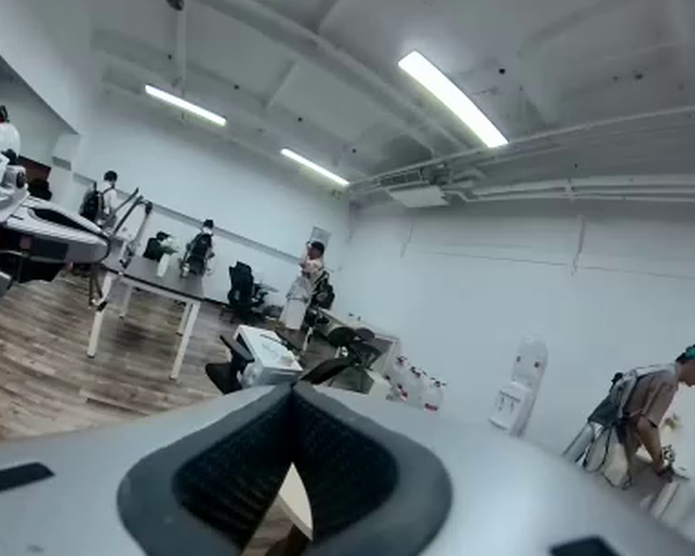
[request] Range to the spot at (x=59, y=97)?
[reply] 1.84 meters
[request] Depth-wise, which is further back, the spot at (x=213, y=286) or the spot at (x=437, y=257)?
[reply] the spot at (x=213, y=286)
[request] Quick one: how much further out is the spot at (x=537, y=220) than the spot at (x=417, y=59)?
[reply] 1.34 meters
